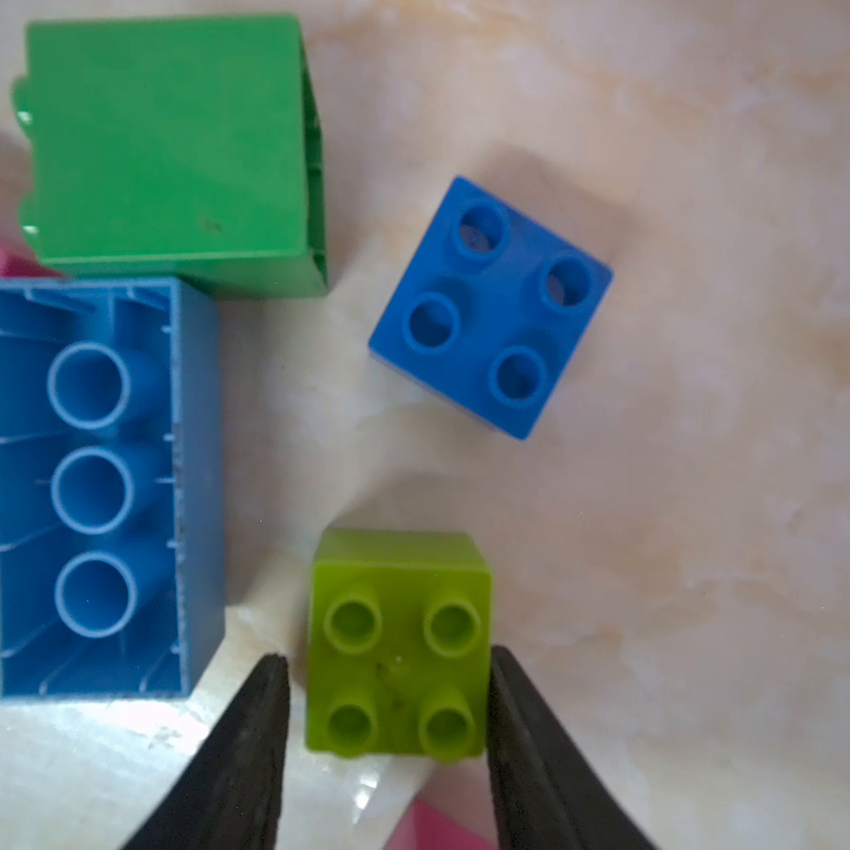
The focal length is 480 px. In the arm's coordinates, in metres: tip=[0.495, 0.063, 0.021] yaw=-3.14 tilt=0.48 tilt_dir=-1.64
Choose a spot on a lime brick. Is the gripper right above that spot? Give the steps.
Lime brick: pixel (399, 639)
Where the gripper would land: (387, 680)
Error right in the image ~ 0.002 m
Error up in the image ~ 0.013 m
Image right, in the arm's axes = (cos(yaw), sin(yaw)) = (cos(-3.14), sin(-3.14)) = (-1.000, -0.002)
Image up, in the arm's axes = (-sin(yaw), cos(yaw)) = (0.002, -1.000)
Move = error right * image right + error up * image up = 0.002 * (-1.000, -0.002) + 0.013 * (0.002, -1.000) = (-0.002, -0.013) m
New position = tip + move = (0.495, 0.063) + (-0.002, -0.013) = (0.493, 0.050) m
Distance to move = sqrt((-0.002)**2 + (-0.013)**2) = 0.013 m
Lined up (within 0.02 m)? 0.013 < 0.02, so yes
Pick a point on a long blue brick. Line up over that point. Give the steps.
Long blue brick: pixel (100, 486)
Where the gripper would land: (387, 680)
Error right in the image ~ -0.049 m
Error up in the image ~ 0.037 m
Image right, in the arm's axes = (cos(yaw), sin(yaw)) = (cos(-3.14), sin(-3.14)) = (-1.000, -0.002)
Image up, in the arm's axes = (-sin(yaw), cos(yaw)) = (0.002, -1.000)
Move = error right * image right + error up * image up = -0.049 * (-1.000, -0.002) + 0.037 * (0.002, -1.000) = (0.049, -0.037) m
New position = tip + move = (0.495, 0.063) + (0.049, -0.037) = (0.544, 0.026) m
Distance to move = sqrt(0.049**2 + (-0.037)**2) = 0.061 m
Lined up already (within 0.02 m)? 0.061 >= 0.02, so no
